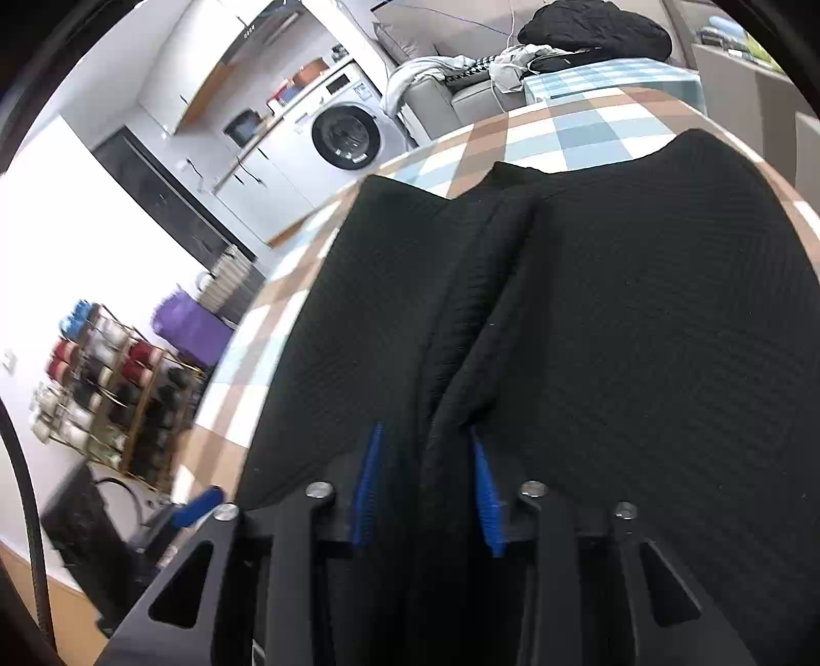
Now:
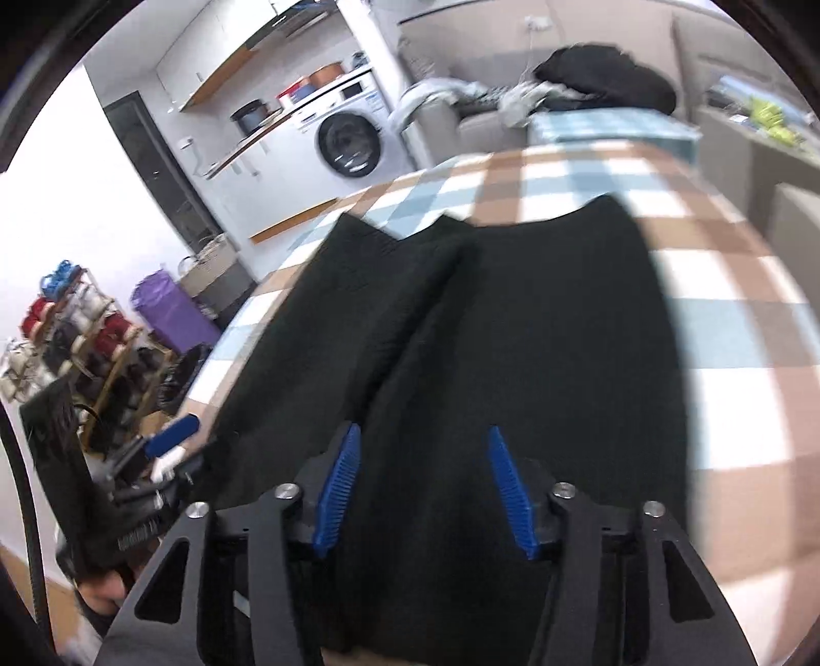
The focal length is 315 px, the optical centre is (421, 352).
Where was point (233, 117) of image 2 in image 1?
[227, 130]
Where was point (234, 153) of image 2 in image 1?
[235, 165]
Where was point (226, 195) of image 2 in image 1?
[235, 206]
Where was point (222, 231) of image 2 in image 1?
[236, 242]
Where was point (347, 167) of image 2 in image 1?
[349, 159]
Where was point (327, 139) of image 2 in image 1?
[323, 136]
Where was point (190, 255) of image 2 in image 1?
[205, 271]
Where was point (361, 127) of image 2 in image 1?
[355, 118]
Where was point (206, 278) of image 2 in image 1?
[224, 292]
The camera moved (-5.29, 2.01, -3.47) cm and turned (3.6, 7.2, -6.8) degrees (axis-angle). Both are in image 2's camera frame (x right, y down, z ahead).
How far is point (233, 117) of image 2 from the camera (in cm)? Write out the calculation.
In image 1: (227, 130)
Lens distortion: too large to triangulate
Depth ≈ 169.4 cm
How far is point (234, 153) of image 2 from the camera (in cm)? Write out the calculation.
In image 1: (235, 165)
Lens distortion: too large to triangulate
Depth ≈ 193.1 cm
